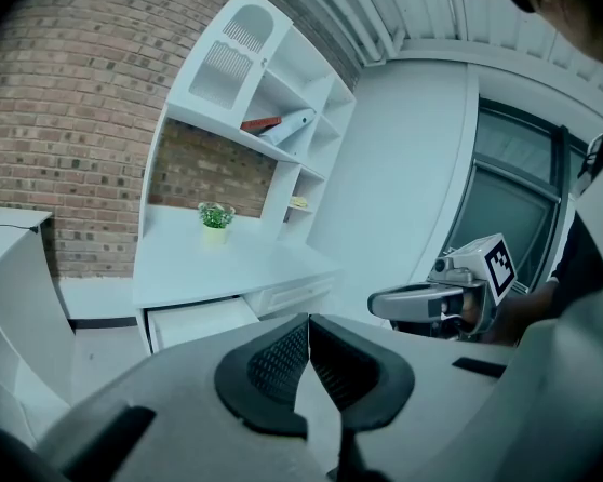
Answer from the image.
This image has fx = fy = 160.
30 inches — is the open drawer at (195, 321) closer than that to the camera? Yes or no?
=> yes
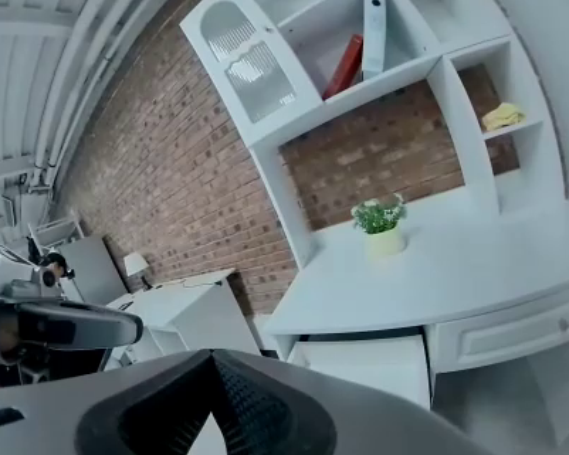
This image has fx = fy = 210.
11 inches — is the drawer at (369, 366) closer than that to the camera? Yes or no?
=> no
